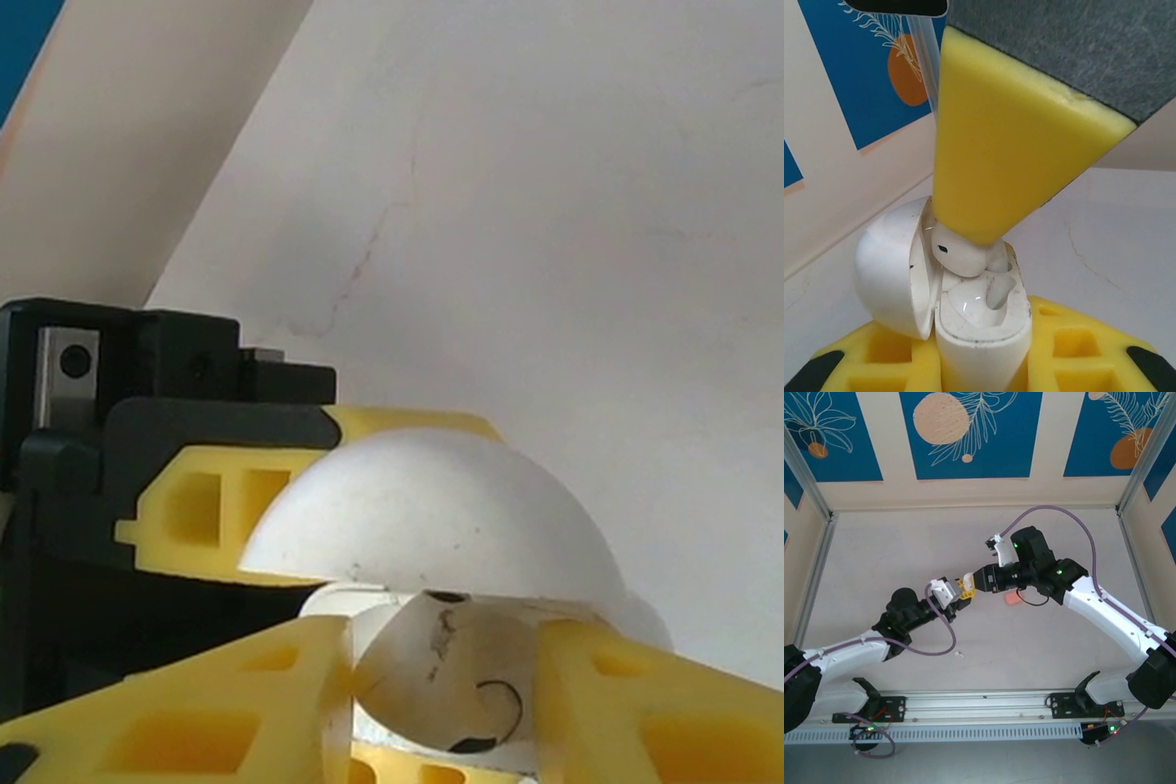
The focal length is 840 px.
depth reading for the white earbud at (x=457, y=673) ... 89 millimetres
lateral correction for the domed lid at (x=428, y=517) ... left: 2 millimetres
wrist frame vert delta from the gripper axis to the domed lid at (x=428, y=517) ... up: 20 millimetres
